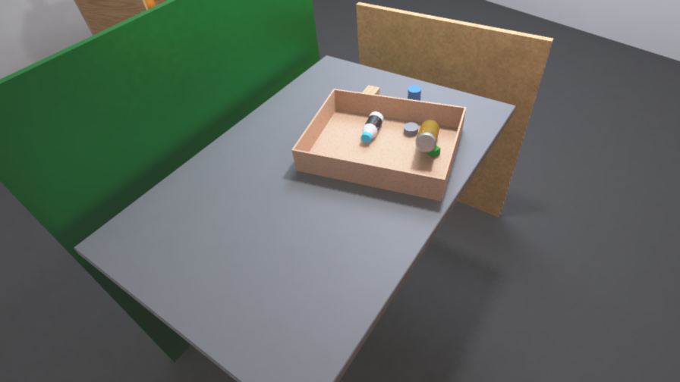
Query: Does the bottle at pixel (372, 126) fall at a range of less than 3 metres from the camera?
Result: yes
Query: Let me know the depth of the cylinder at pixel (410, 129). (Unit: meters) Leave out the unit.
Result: 1.18
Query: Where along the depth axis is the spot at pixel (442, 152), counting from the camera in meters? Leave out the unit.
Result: 1.13
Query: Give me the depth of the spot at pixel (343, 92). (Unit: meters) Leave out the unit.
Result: 1.26
